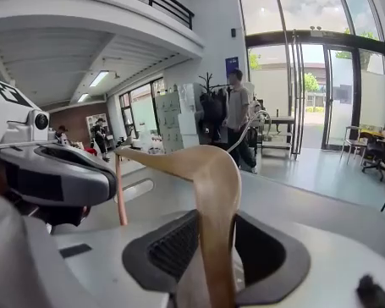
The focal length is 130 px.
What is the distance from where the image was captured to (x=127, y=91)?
16.494 ft

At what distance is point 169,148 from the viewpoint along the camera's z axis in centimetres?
384.4

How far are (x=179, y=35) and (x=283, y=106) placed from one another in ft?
9.013

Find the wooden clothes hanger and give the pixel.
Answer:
(216, 177)

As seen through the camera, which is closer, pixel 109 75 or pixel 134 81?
pixel 109 75

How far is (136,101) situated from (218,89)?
3693 millimetres

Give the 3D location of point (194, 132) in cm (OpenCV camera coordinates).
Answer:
(3.3, -50.1, 296.4)

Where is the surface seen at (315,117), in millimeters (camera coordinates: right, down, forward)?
(2739, -830, 1996)

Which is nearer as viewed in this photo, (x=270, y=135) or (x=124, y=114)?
(x=270, y=135)

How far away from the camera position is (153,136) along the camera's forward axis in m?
5.054

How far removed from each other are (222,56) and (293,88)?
5.874 feet

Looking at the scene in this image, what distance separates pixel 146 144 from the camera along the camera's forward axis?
471.0 centimetres

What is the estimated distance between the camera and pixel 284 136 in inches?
101.05

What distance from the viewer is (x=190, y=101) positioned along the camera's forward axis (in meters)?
2.839

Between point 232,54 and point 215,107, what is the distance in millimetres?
1463

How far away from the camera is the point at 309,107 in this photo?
203.1cm

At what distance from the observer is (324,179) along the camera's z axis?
1.302 metres
